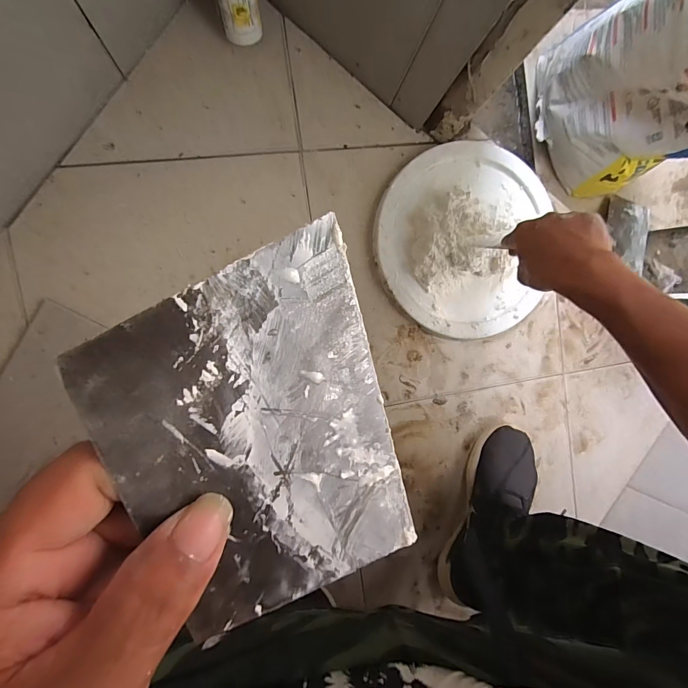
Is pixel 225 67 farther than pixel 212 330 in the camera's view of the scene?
Yes

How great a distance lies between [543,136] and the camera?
2.122ft

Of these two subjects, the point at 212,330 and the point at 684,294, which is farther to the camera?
the point at 684,294

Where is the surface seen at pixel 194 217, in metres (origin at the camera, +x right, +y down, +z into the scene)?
(-0.220, -0.186, 0.553)

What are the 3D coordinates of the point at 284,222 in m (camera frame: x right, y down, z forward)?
(-0.089, -0.183, 0.565)

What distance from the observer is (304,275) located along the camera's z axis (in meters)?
0.133

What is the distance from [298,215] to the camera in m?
0.566

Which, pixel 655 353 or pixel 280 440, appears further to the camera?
pixel 655 353

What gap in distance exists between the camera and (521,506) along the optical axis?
571 millimetres

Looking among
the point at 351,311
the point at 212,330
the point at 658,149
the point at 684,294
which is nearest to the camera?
the point at 212,330

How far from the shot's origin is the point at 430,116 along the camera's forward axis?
56.6 cm

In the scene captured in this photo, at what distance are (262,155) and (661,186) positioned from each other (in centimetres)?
76.1

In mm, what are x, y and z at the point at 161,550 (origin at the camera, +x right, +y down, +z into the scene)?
(-55, 63, 114)

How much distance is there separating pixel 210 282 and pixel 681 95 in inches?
25.30

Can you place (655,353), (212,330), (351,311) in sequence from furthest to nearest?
(655,353)
(351,311)
(212,330)

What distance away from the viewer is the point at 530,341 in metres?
0.654

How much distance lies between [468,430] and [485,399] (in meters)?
0.060

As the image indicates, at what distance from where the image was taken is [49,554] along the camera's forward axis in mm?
109

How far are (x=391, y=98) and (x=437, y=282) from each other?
0.287 m

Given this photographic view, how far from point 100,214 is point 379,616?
1.964 feet

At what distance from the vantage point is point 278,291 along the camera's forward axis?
5.11 inches

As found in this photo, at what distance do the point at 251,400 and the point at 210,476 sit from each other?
0.095 ft

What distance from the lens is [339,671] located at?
0.288 metres
